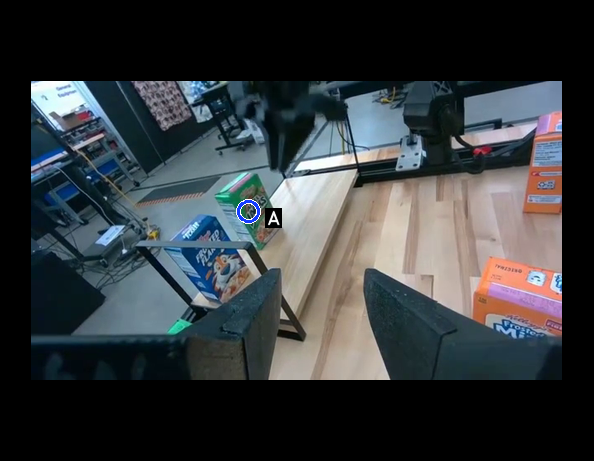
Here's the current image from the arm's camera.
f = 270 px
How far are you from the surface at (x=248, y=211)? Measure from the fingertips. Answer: 36.6 centimeters
